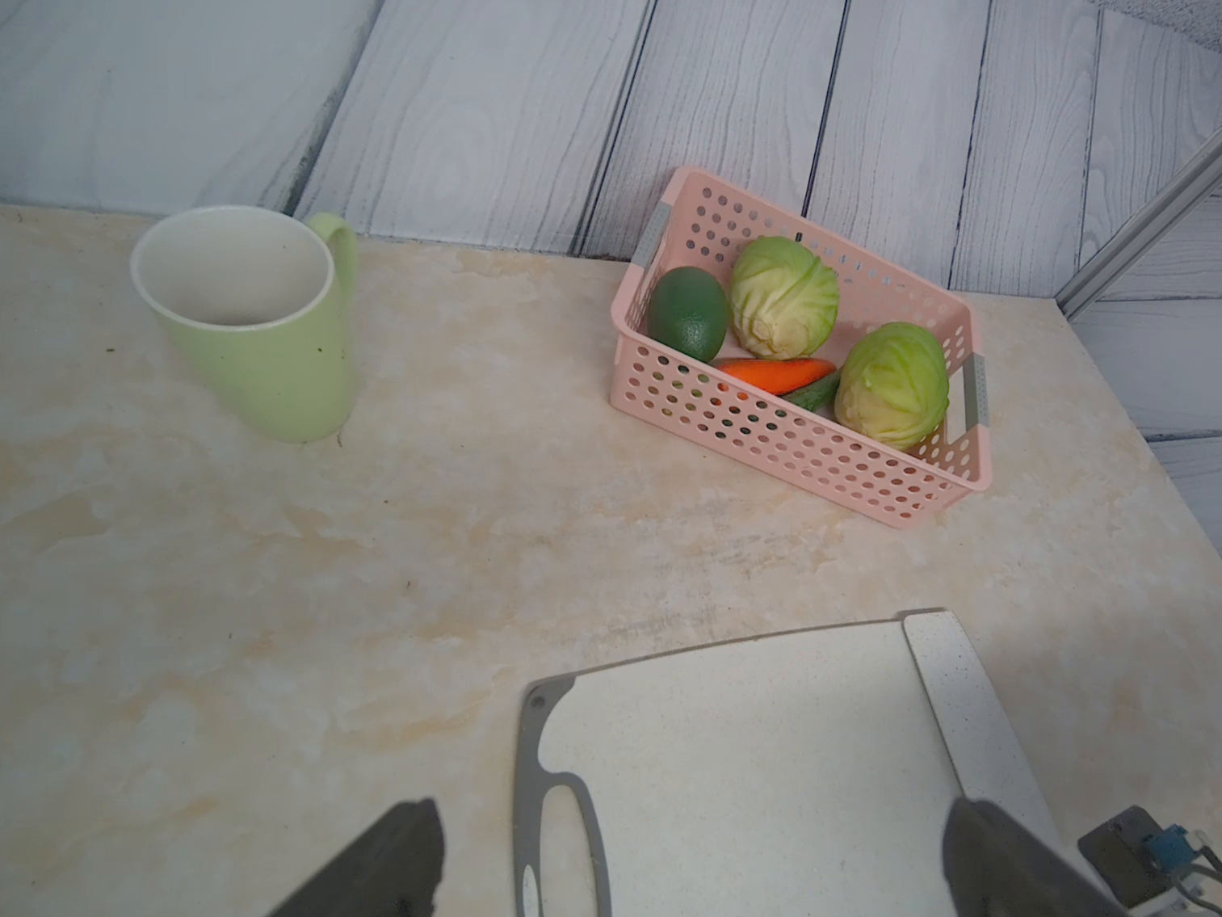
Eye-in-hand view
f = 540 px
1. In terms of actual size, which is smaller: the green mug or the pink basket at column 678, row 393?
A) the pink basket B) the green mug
B
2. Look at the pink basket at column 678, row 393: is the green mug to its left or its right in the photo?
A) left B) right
A
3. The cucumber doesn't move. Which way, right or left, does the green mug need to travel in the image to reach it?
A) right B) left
A
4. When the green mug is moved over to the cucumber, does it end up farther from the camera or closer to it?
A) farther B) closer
A
